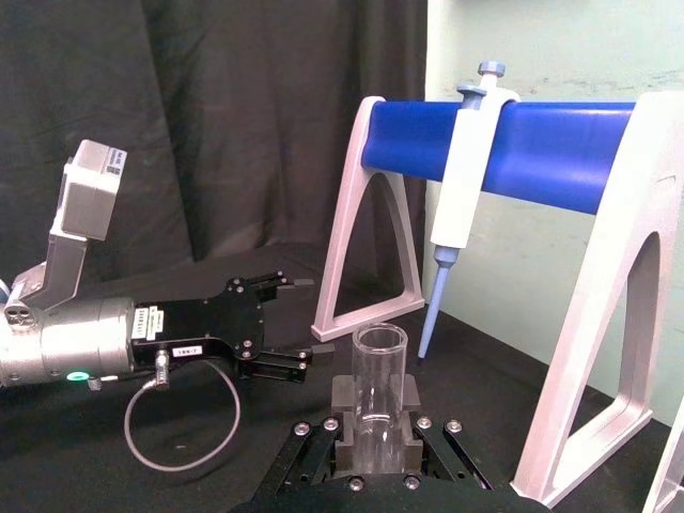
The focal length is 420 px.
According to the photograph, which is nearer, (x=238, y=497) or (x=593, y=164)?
(x=593, y=164)

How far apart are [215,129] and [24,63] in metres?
0.264

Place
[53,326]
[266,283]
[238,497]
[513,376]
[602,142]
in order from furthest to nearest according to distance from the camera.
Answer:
[513,376]
[266,283]
[238,497]
[53,326]
[602,142]

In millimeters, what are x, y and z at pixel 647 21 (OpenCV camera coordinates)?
(402, -310, 549)

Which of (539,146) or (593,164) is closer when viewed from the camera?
(593,164)

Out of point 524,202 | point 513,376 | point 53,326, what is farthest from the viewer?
point 524,202

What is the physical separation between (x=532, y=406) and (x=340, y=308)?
27.5 cm

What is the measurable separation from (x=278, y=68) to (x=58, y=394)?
58.0 cm

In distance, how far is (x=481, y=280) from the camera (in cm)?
88.3

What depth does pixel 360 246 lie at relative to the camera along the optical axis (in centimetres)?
91.0

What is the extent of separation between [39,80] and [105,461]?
1.646 feet

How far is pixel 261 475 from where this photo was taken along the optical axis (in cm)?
33.7

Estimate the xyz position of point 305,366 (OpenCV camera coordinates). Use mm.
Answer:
(-29, 86, 334)

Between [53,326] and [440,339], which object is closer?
[53,326]

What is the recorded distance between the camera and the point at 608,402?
15.59 inches

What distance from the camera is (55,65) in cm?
56.0

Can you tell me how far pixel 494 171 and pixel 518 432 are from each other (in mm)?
246

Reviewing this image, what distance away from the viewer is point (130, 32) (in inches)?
23.27

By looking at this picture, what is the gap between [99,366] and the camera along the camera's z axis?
11.76 inches

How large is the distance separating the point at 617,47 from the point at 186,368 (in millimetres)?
705

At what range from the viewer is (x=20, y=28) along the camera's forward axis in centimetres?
53.1

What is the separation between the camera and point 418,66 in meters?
0.751

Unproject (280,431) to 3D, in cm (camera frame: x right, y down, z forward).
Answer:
(-5.5, 15.8, 38.0)
